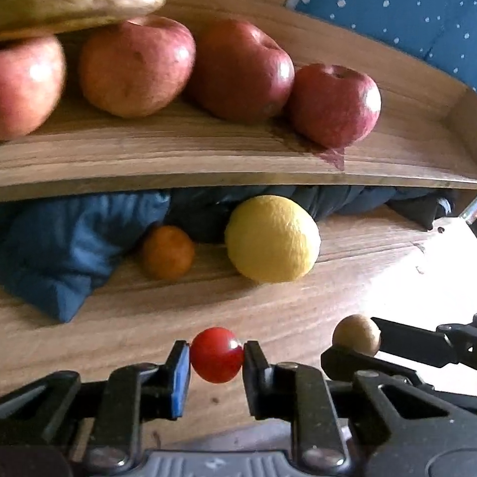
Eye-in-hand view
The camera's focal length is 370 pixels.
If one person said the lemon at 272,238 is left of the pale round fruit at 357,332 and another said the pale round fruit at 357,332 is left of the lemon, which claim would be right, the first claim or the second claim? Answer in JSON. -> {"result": "the first claim"}
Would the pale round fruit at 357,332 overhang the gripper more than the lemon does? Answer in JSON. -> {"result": "no"}
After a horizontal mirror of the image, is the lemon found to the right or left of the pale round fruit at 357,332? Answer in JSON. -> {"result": "right"}
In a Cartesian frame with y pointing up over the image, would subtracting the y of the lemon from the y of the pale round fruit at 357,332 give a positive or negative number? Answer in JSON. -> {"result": "negative"}
